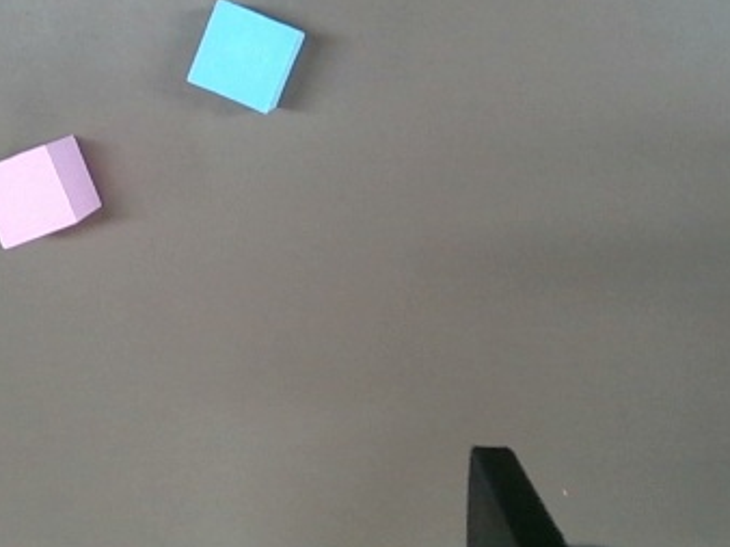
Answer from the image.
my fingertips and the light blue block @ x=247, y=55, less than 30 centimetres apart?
no

